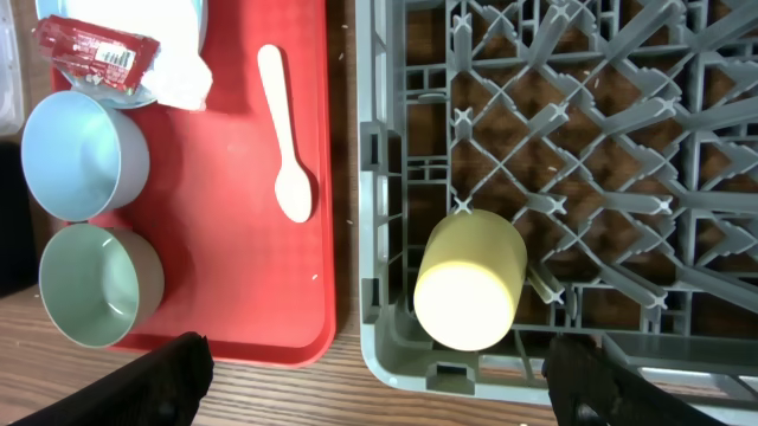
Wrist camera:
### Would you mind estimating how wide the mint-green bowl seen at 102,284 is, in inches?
5 in or so.

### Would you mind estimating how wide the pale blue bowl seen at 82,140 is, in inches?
5 in or so.

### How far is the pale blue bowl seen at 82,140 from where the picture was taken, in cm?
I'd say 39 cm.

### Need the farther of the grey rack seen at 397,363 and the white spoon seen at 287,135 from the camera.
The white spoon lies farther out.

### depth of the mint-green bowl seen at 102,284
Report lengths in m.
Looks like 0.40 m.

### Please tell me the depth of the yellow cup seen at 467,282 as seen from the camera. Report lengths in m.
It's 0.20 m away.

